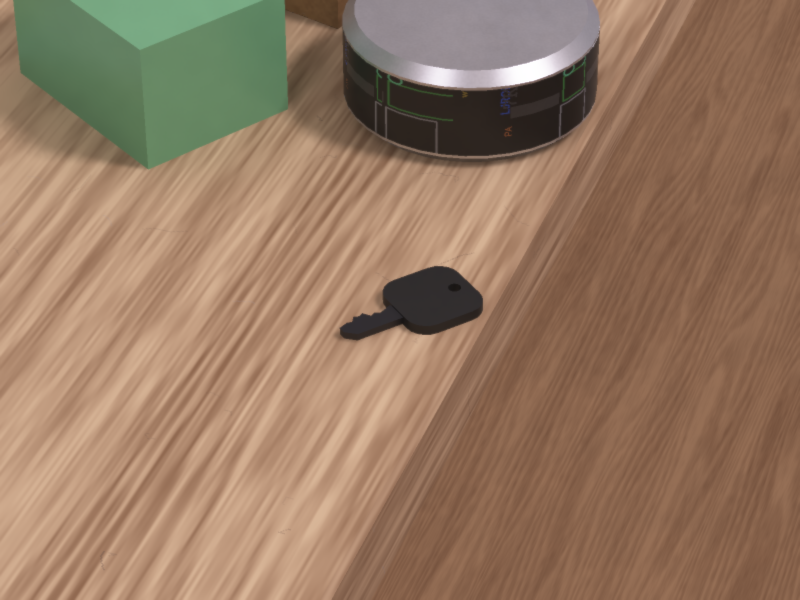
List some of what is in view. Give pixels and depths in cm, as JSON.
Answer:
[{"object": "can", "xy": [470, 73], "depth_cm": 85.6}]

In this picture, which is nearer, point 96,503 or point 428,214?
point 96,503

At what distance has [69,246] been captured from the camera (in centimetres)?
84.0

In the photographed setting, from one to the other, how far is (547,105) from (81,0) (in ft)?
0.506

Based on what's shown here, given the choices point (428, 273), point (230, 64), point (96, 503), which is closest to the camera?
point (96, 503)

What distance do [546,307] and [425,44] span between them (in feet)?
4.713

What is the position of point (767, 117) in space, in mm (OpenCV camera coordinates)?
(346, -172, 2534)

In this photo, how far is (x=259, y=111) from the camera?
0.894m

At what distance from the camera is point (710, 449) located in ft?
7.043

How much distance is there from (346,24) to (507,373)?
135.4 cm

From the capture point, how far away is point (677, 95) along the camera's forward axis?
256.5 cm

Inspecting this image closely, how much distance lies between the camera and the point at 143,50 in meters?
0.848

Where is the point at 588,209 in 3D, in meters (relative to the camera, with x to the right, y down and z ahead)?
(0.169, -0.081, 2.414)

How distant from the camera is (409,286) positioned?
0.817 meters

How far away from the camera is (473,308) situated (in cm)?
80.8

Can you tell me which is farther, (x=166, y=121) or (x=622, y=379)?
(x=622, y=379)

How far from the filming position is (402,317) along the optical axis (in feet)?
2.642

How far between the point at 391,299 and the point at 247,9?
0.119 m
